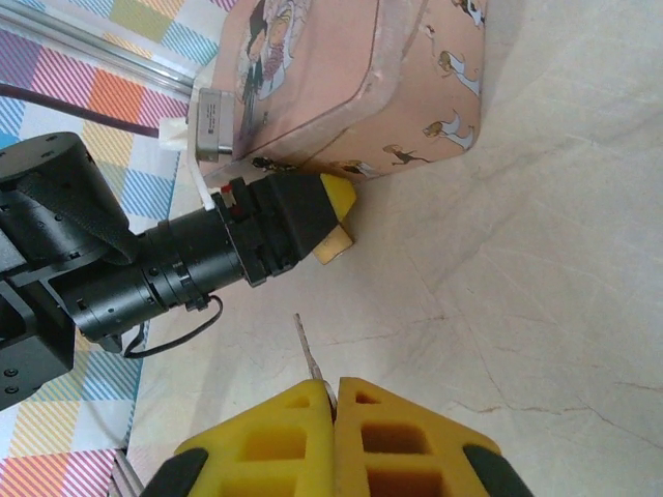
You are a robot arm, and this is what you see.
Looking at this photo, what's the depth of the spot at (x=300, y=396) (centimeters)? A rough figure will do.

8cm.

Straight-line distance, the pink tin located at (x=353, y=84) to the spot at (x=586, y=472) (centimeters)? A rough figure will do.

19cm.

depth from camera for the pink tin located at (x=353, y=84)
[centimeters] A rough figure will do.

19cm.

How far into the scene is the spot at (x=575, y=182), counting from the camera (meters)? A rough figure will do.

0.19m.

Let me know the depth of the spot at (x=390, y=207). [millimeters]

285mm.

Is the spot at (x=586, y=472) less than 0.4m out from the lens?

Yes.

